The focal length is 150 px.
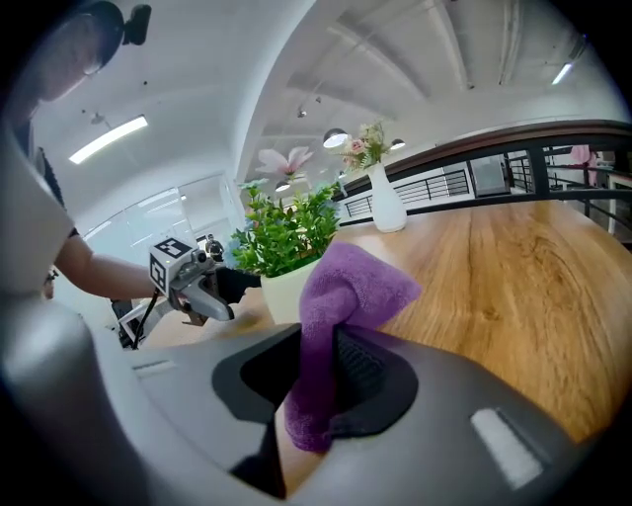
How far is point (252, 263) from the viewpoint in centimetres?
18.7

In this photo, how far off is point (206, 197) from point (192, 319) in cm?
339.2

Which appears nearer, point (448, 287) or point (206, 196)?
point (448, 287)

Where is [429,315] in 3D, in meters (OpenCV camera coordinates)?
(0.114, 0.067, 0.127)

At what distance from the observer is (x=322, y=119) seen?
3.424m

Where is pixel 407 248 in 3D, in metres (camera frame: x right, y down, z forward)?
(0.188, -0.005, 0.288)

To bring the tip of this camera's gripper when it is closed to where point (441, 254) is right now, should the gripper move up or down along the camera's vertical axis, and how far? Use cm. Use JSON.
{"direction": "up", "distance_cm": 4.7}

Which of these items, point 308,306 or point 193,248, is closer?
point 308,306

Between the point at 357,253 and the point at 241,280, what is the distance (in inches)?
9.61

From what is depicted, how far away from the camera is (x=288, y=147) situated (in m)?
4.334

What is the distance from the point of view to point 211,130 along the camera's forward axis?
86.76 inches

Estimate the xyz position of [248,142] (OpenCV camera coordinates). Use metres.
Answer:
(-0.981, -1.508, 1.698)

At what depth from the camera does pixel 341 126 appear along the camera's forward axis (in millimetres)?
4062

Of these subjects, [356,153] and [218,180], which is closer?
[356,153]

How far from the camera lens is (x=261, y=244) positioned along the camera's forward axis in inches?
7.24

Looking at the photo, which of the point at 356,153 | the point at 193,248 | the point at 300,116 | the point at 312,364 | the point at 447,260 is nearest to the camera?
the point at 312,364

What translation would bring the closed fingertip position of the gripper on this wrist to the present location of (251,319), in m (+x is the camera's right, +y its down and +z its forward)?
(-0.117, 0.074, 0.139)

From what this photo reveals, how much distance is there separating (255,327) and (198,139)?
382.5 cm

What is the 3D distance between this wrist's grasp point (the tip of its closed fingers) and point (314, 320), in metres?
0.012

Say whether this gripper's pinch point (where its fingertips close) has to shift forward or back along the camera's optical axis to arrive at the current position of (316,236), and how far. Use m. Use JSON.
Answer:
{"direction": "forward", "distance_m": 0.084}

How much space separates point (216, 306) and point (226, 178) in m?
3.368

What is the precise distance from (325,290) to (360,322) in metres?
0.037

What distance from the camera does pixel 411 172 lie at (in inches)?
21.35

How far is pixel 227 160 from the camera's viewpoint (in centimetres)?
254.7

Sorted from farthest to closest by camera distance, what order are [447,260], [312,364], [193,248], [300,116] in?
1. [300,116]
2. [193,248]
3. [447,260]
4. [312,364]

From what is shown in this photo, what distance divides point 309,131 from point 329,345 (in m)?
5.319

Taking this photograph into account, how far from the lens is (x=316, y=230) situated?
19.0cm
